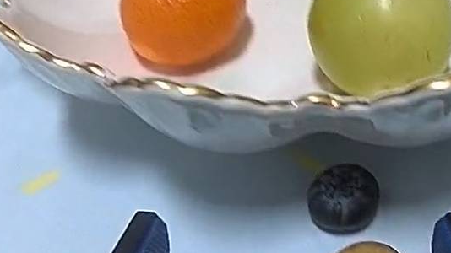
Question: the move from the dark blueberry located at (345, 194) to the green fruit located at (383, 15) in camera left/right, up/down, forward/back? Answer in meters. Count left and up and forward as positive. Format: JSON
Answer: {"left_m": -0.011, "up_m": 0.052, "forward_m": 0.001}

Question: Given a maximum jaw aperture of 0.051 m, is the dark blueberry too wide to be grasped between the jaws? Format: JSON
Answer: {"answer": false}

